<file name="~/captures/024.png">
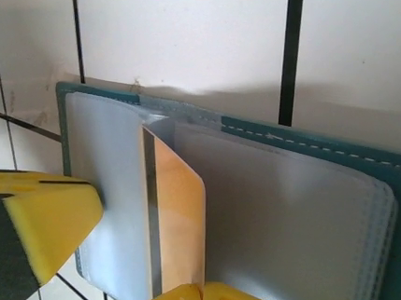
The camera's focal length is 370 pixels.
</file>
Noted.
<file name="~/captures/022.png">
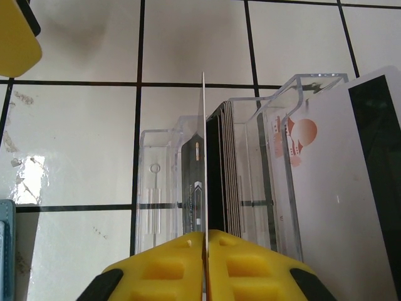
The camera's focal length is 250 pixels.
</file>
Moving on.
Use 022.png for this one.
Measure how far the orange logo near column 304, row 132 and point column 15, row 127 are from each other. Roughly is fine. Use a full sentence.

The distance of the orange logo near column 304, row 132 from point column 15, row 127 is about 20 centimetres.

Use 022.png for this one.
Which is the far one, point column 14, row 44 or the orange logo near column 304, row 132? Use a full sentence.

Between point column 14, row 44 and the orange logo near column 304, row 132, the greater distance from the camera belongs to the orange logo near column 304, row 132.

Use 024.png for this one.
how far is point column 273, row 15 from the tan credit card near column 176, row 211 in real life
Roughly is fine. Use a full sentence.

distance from the tan credit card near column 176, row 211 to point column 273, row 15 is roughly 6 centimetres

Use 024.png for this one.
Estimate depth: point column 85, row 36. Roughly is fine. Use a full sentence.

Point column 85, row 36 is at a depth of 15 centimetres.

